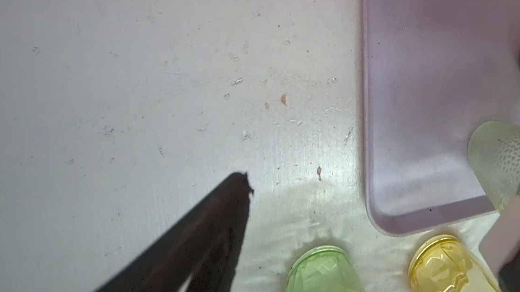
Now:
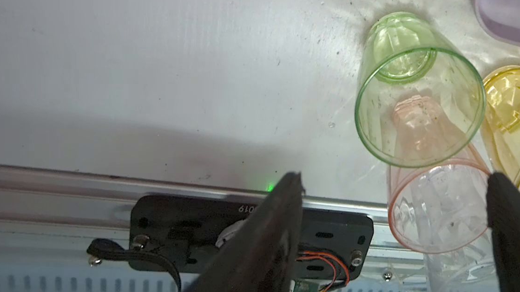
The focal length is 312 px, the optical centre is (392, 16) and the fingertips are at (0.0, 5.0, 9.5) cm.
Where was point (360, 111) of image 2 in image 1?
out of view
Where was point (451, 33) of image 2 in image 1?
[364, 242]
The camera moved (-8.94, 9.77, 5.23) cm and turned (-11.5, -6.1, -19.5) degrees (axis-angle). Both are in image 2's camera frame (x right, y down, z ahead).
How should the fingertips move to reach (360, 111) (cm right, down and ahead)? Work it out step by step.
In image 1: out of view, so can't triangulate
Depth ≈ 18.5 cm
Right of the camera ≈ -1.9 cm
Down from the camera ≈ 5.2 cm
Offset = (right, down, depth) - fingertips = (-1.9, 5.2, 18.5) - (0.0, 5.0, 9.5) = (-1.9, 0.2, 9.0) cm
Between the fingers? no
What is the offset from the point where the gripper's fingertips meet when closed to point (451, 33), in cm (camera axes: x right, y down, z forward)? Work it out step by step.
In image 1: (364, 242)
Lens distortion: small, but non-square pixels can throw off triangulation
Depth ≈ 24.3 cm
Right of the camera = (x - centre x) * depth / focal length = (451 - 392) * 24.3 / 312 = 4.6 cm
Down from the camera = (y - centre y) * depth / focal length = (33 - 16) * 24.3 / 312 = 1.3 cm
Offset = (right, down, depth) - fingertips = (4.6, 1.3, 24.3) - (0.0, 5.0, 9.5) = (4.6, -3.7, 14.8) cm
Between the fingers? no
